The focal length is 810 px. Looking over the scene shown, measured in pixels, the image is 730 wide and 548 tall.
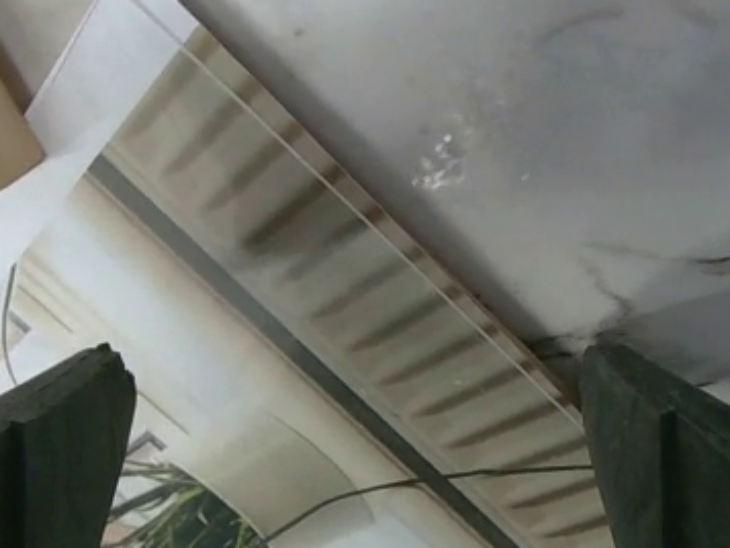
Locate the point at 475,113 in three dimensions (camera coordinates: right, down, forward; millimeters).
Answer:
(18, -26, 129)

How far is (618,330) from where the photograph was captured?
5.68 inches

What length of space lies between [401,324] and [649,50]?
7.3 centimetres

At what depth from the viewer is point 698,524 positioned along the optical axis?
0.310 ft

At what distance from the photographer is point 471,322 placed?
15.5 cm

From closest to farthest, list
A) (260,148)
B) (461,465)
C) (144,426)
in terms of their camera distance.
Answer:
1. (260,148)
2. (461,465)
3. (144,426)

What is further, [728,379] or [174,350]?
[174,350]

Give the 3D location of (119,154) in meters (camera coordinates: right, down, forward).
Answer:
(-0.049, -0.024, 0.162)

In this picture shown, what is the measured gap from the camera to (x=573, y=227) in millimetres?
135

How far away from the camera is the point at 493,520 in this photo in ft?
0.617

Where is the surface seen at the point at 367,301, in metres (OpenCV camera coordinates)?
(0.000, 0.006, 0.162)

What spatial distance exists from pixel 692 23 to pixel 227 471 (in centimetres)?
15.7

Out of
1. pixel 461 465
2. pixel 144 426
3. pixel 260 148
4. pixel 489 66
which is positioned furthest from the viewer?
pixel 144 426

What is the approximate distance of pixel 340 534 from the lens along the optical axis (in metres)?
0.212

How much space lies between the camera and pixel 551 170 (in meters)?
0.130

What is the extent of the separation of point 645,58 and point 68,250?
132mm

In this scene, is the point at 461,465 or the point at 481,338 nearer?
the point at 481,338

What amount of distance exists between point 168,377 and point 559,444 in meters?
0.094

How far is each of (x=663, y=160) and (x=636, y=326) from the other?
0.033m

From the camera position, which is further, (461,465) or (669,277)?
(461,465)

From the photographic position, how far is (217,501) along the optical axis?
0.223 metres

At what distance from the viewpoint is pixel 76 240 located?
18.1 cm

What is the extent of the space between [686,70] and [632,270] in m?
0.037
